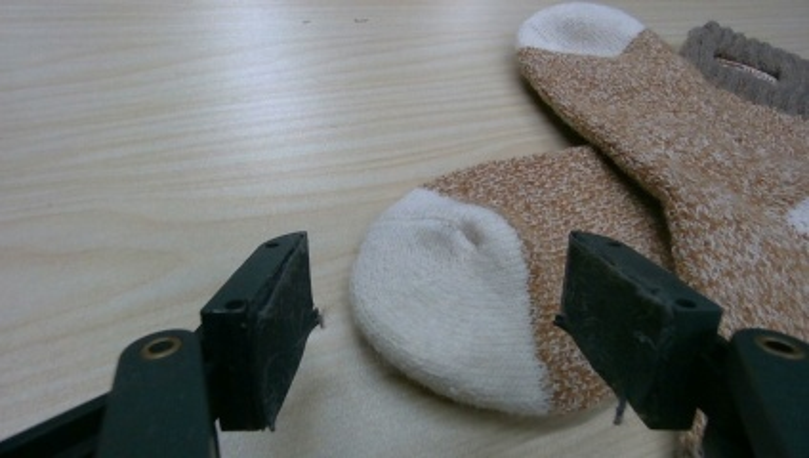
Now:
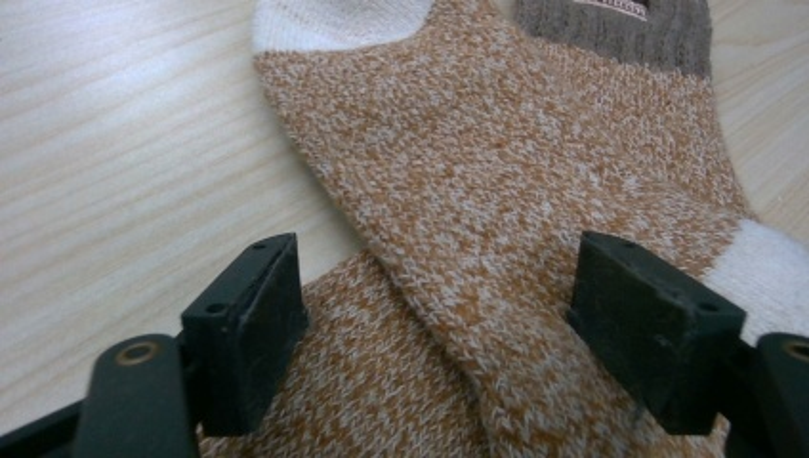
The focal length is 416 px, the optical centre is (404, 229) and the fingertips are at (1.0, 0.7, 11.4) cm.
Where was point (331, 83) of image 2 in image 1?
[569, 66]
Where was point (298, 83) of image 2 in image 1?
[548, 63]
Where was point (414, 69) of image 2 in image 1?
[621, 68]
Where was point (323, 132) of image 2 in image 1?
[563, 87]
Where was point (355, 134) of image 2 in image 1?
[583, 91]
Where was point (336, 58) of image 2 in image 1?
[571, 56]
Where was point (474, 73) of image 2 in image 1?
[660, 75]
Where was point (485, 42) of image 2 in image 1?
[667, 63]
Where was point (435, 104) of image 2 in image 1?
[634, 85]
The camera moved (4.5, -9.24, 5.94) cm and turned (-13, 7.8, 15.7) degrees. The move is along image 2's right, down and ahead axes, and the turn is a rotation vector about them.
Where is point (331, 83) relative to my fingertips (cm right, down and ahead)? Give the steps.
Same point in image 1: (569, 66)
Lens distortion: small
With the camera's turn undone = (569, 66) rotated by (13, -7.8, -15.7) degrees = (457, -82)
Parallax in y = -82 - 83 = -165 px
Pixels from centre = -82 - 229 = -311 px
Depth = (focal length * move down - pixels from centre * move ahead) / parallax = (416 * (-9.24) - (-311) * 5.94) / (-165) = (-3843.84 - (-1847.34)) / (-165) = -1996.5 / (-165) = 12.1 cm
Right of the camera = (x - centre x) * depth / focal length = (331 - 404) * 12.1 / 416 = -2.1 cm
Down from the camera = (y - centre y) * depth / focal length = (83 - 229) * 12.1 / 416 = -4.2 cm
Offset = (right, down, depth) - fingertips = (-2.1, -4.2, 12.1) - (1.0, 0.7, 11.4) = (-3.1, -4.9, 0.7) cm
Between the fingers? no
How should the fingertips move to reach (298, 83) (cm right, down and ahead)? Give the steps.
Same point in image 1: (548, 63)
Lens distortion: small
With the camera's turn undone = (548, 63) rotated by (13, -7.8, -15.7) degrees = (434, -81)
Parallax in y = -81 - 83 = -164 px
Pixels from centre = -81 - 229 = -310 px
Depth = (focal length * move down - pixels from centre * move ahead) / parallax = (416 * (-9.24) - (-310) * 5.94) / (-164) = (-3843.84 - (-1841.4)) / (-164) = -2002.44 / (-164) = 12.2 cm
Right of the camera = (x - centre x) * depth / focal length = (298 - 404) * 12.2 / 416 = -3.1 cm
Down from the camera = (y - centre y) * depth / focal length = (83 - 229) * 12.2 / 416 = -4.3 cm
Offset = (right, down, depth) - fingertips = (-3.1, -4.3, 12.2) - (1.0, 0.7, 11.4) = (-4.1, -5.0, 0.8) cm
Between the fingers? no
